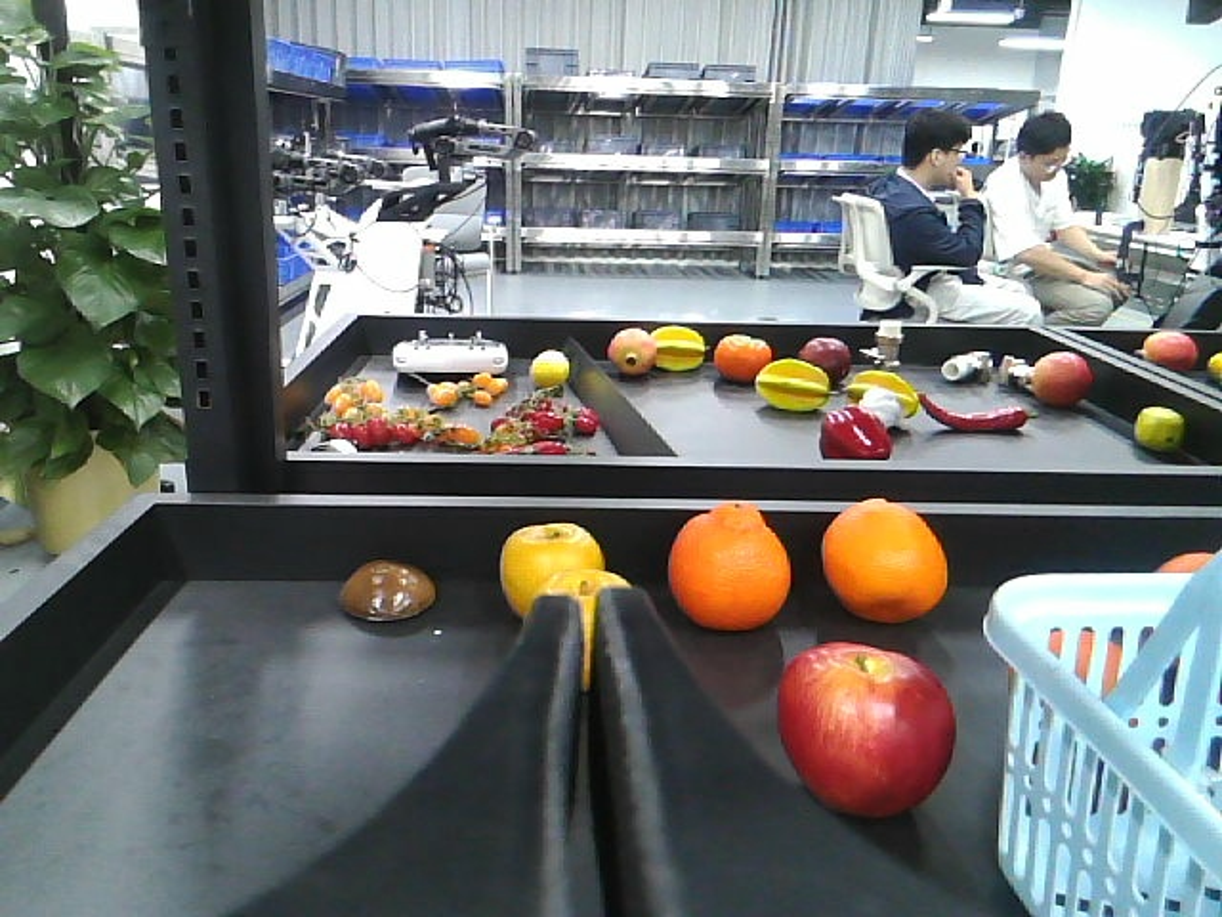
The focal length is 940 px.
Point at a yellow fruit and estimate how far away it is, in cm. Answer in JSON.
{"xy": [545, 549], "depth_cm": 72.7}
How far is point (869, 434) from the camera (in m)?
1.076
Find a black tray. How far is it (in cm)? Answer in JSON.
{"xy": [218, 744], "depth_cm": 58.5}
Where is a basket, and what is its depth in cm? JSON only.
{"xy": [1110, 826], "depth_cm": 39.5}
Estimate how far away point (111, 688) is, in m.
0.634
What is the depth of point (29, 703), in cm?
59.2
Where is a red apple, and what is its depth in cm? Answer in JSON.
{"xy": [863, 711], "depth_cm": 51.9}
